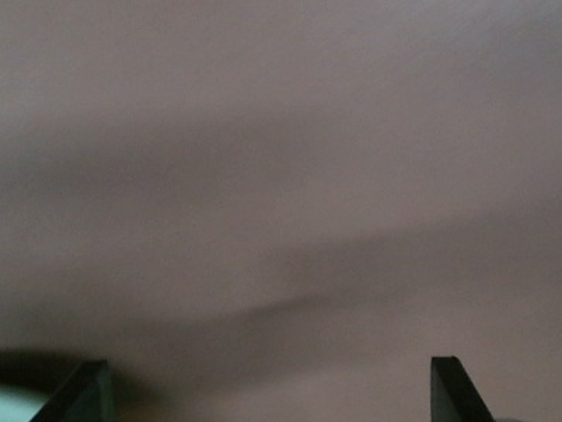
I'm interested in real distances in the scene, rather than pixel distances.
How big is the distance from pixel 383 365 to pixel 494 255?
69 millimetres

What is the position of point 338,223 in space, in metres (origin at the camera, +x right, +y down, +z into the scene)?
(0.024, 0.005, 0.228)

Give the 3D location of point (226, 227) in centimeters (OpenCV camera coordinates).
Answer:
(-2.3, 0.7, 22.9)

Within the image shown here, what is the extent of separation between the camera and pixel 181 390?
9.73 inches

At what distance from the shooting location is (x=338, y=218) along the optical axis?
0.746 ft

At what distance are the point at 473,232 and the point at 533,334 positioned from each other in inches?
2.24

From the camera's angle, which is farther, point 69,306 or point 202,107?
point 69,306

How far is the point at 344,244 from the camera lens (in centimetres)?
23.0

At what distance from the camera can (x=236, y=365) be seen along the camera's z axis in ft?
0.801

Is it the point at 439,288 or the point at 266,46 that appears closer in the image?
the point at 266,46

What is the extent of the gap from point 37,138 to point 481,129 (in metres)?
0.180

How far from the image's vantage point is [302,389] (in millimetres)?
247

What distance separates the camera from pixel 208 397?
0.814ft

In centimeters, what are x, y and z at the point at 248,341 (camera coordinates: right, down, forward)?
(-1.4, 5.6, 24.1)

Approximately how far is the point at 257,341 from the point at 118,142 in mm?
103

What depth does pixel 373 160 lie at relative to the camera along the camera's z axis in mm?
221

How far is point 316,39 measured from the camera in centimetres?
20.9

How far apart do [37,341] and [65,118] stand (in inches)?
3.82

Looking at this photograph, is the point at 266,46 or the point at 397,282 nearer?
the point at 266,46

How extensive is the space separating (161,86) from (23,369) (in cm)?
13.7

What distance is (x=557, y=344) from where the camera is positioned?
0.242 meters
